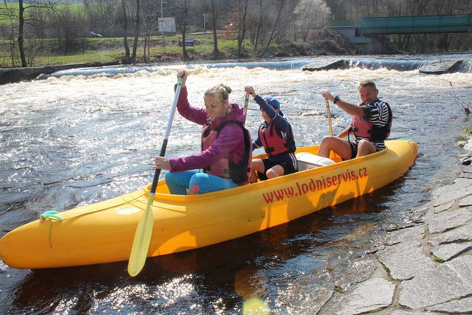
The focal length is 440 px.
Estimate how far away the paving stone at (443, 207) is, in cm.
388.7
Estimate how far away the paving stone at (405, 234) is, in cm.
362.9
